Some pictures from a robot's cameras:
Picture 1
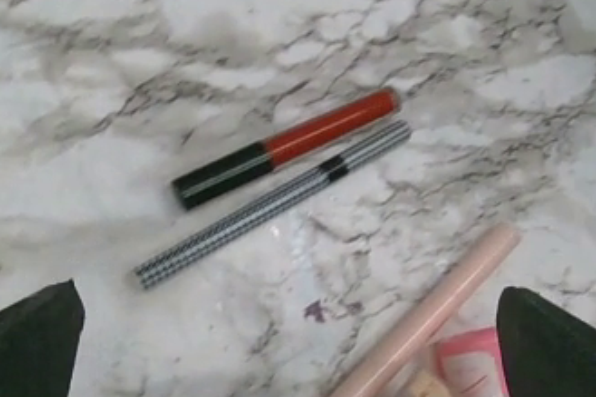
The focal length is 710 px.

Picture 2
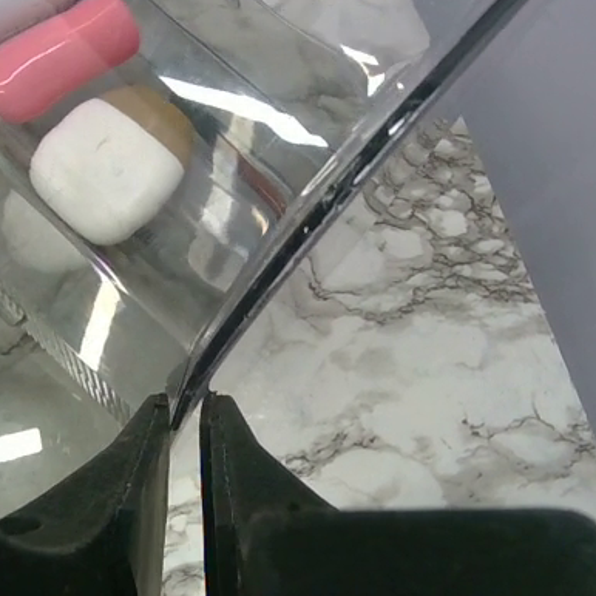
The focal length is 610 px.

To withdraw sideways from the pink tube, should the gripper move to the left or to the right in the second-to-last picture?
left
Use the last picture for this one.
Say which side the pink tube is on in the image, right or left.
left
